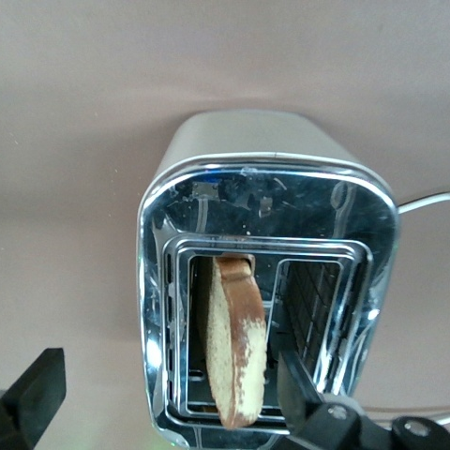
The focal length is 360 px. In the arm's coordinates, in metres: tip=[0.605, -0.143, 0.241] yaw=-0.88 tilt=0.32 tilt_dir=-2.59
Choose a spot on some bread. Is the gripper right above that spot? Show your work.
Bread: pixel (234, 342)
Where the gripper would land: (184, 282)
Offset right in the picture ~ 0.029 m
Offset up in the picture ~ -0.011 m
Picture right, in the arm's axes = (cos(yaw), sin(yaw)) = (cos(-0.88), sin(-0.88)) = (0.637, -0.771)
Picture up, in the arm's axes = (-sin(yaw), cos(yaw)) = (0.771, 0.637)
Move = offset right * picture right + offset up * picture up = 0.029 * (0.637, -0.771) + (-0.011) * (0.771, 0.637) = (0.010, -0.029) m
New position = tip + move = (0.605, -0.143) + (0.010, -0.029) = (0.615, -0.172) m
Distance to move = sqrt(0.010**2 + (-0.029)**2) = 0.031 m
Lined up (within 0.02 m)? 0.031 >= 0.02, so no
